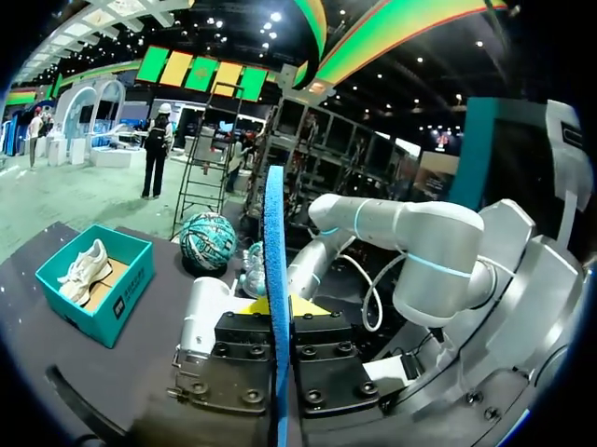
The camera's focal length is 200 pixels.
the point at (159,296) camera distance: 0.5 meters
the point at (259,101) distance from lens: 5.4 meters
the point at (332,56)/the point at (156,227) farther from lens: the point at (332,56)
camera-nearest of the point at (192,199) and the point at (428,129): the point at (192,199)
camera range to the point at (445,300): 0.2 meters
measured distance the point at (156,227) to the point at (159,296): 2.2 meters
